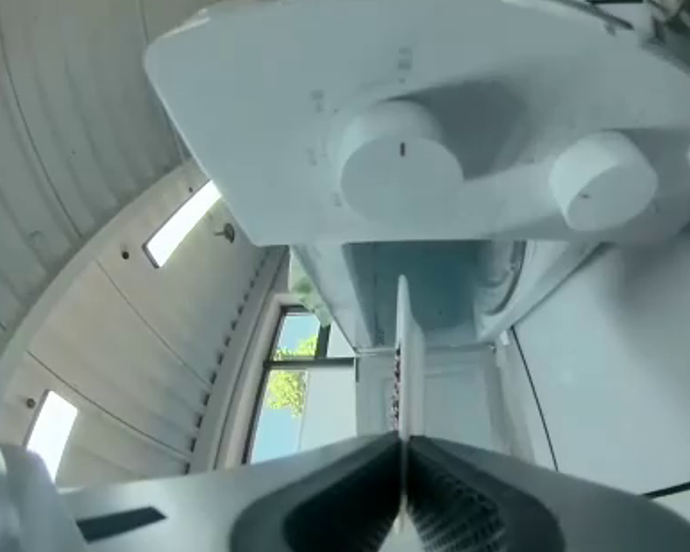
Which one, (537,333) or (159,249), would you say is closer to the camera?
(537,333)

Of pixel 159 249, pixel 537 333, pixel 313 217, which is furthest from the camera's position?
pixel 159 249

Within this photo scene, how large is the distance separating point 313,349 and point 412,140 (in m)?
3.33

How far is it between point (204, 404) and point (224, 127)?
3.02m

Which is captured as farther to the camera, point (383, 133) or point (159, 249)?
point (159, 249)

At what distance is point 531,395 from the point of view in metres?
0.28

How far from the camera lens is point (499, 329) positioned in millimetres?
342

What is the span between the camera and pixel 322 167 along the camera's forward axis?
9.4cm

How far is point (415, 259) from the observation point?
1.625 feet

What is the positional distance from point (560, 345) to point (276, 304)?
3.60 m

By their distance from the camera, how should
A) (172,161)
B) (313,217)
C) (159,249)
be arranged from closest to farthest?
(313,217)
(159,249)
(172,161)

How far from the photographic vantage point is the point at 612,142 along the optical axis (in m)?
0.06

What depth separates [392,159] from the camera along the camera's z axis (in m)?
0.08

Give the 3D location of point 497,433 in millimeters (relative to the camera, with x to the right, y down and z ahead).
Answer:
(230, 247, 332)

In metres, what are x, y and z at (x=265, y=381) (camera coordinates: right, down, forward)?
(-0.952, 1.191, 3.016)

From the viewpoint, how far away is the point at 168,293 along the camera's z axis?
2.22m

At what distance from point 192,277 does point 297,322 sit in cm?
146.4

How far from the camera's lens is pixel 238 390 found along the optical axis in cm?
266.2

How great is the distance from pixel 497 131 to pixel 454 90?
20mm

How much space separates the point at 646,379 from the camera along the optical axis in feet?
0.36

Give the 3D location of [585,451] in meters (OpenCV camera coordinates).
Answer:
(0.229, 0.173, 0.164)

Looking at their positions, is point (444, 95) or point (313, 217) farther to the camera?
point (313, 217)

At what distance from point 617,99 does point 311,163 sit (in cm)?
10.5
